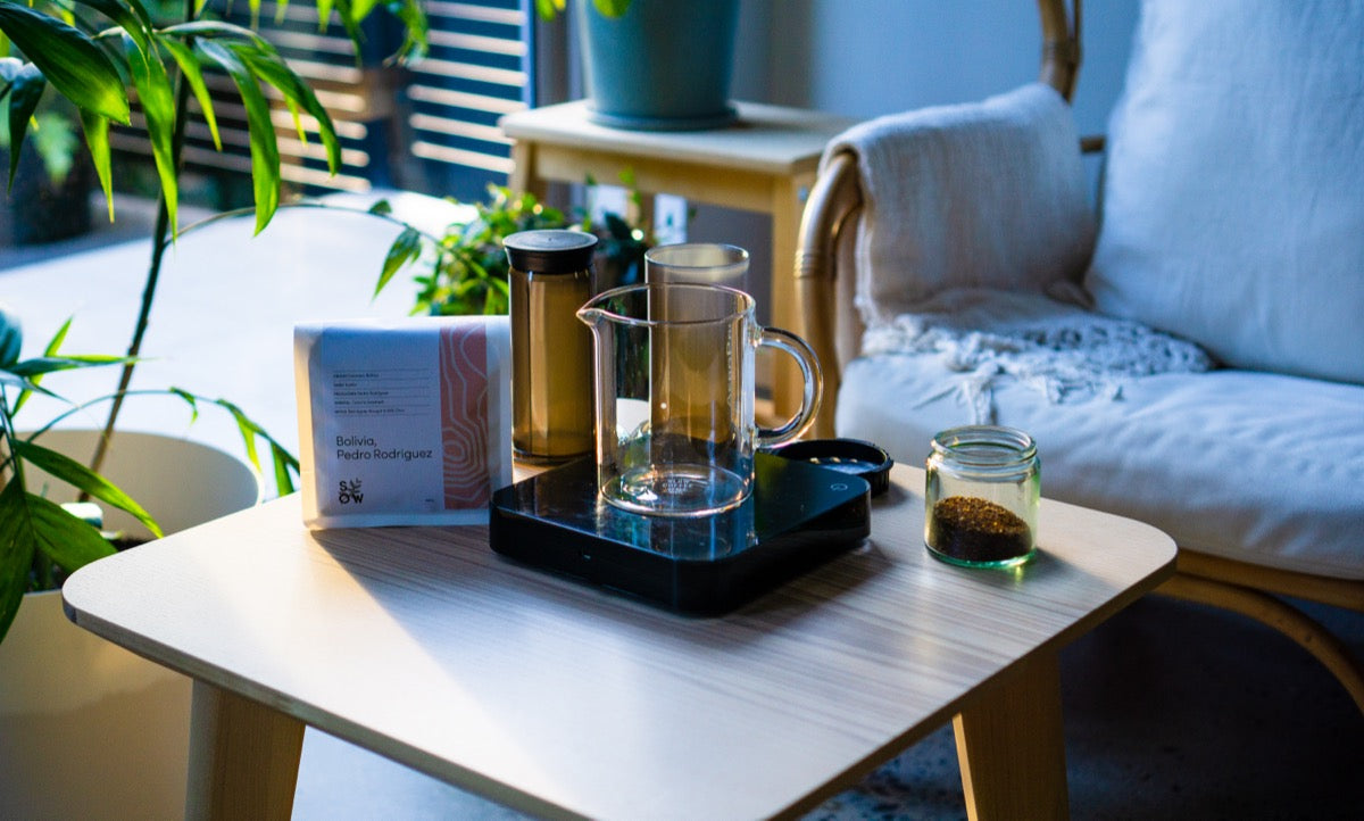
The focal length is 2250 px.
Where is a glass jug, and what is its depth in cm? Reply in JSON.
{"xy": [682, 395], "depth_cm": 121.9}
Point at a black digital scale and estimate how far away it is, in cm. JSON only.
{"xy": [684, 546], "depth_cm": 118.6}
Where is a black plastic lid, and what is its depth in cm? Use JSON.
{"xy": [845, 458], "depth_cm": 136.4}
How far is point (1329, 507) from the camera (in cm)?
148.4
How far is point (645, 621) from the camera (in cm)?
117.0
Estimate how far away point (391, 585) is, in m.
1.21
